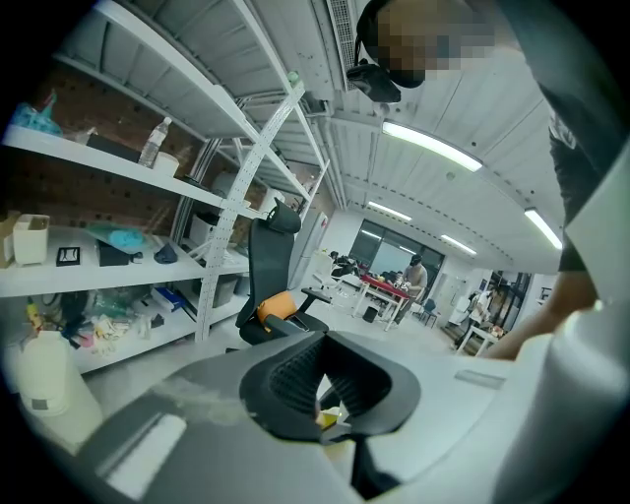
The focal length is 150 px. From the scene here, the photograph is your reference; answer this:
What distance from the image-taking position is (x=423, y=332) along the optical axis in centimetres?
281.8

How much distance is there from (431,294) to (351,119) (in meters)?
4.987

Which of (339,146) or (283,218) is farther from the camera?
(339,146)

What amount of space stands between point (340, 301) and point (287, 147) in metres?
2.726

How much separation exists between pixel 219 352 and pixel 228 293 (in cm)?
46.8

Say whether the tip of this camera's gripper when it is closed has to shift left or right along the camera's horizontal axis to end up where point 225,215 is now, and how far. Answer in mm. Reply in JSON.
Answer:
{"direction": "left", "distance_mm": 522}

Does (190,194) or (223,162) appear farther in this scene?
(223,162)

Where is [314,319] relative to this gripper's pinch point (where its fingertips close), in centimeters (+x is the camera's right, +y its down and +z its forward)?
(-3.7, 42.1, 92.8)

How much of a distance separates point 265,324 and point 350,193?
4252 mm

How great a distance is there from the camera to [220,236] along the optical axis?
2.497 feet

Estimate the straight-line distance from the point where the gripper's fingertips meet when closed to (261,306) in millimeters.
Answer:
758

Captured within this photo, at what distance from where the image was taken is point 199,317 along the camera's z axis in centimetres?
78.0

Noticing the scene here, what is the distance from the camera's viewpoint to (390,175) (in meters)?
2.573

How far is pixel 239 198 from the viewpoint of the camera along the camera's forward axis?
0.773 m

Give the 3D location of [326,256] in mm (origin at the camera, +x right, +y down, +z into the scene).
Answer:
(138, 28, 2608)

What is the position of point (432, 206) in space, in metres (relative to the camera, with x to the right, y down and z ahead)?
(2.556, -1.093, 2.769)

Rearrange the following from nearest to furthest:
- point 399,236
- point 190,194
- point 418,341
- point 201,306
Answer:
point 190,194 → point 201,306 → point 418,341 → point 399,236

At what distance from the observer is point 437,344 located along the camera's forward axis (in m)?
2.348

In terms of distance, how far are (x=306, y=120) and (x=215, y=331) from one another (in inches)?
100.54

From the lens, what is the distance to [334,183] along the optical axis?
3222 millimetres

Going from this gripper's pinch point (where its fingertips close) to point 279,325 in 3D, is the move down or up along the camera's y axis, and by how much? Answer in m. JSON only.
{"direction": "down", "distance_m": 0.233}

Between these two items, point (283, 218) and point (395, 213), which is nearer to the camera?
point (283, 218)

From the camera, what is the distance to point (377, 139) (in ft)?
5.870

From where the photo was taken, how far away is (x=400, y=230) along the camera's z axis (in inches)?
163.92

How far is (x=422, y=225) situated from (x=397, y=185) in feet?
5.954

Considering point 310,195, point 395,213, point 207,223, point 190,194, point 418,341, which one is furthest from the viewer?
point 395,213

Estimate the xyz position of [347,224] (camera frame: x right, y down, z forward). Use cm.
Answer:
(90.3, -91.9, 445.4)
